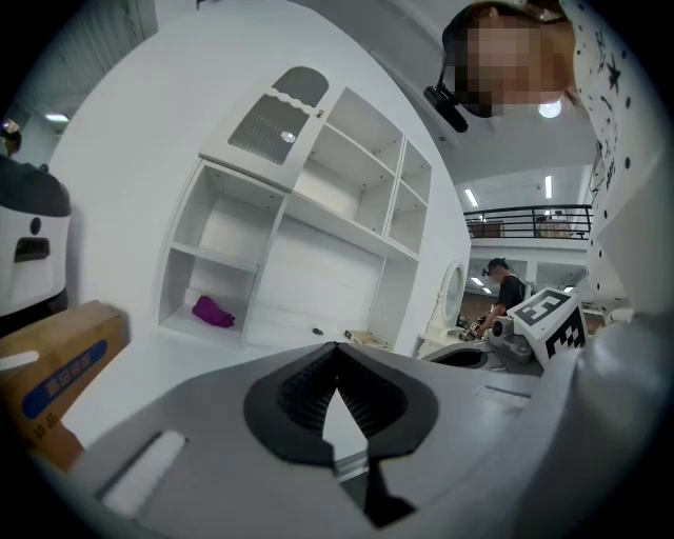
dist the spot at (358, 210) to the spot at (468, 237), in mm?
about 1968 mm
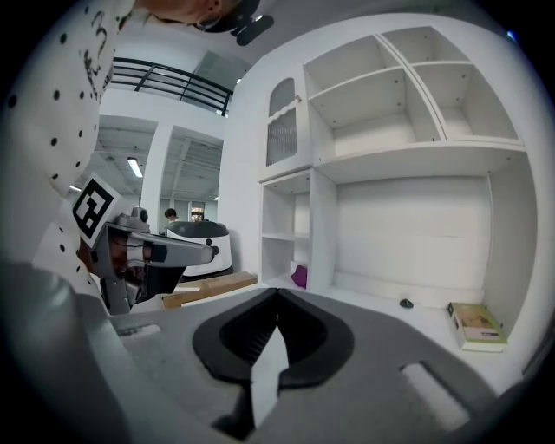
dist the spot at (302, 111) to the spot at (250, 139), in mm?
about 911 mm
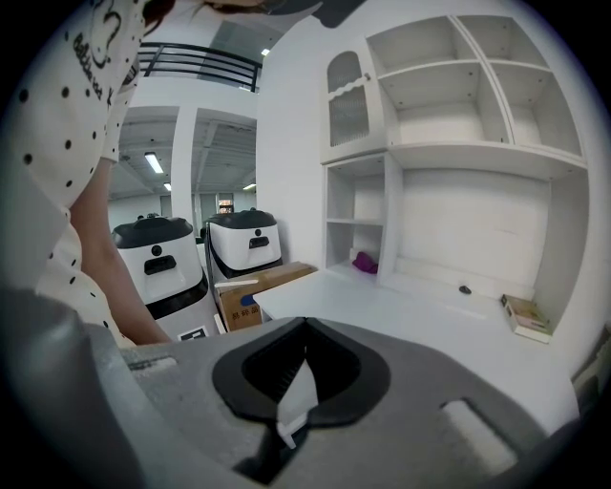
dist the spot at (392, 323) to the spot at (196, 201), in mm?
about 7093 mm
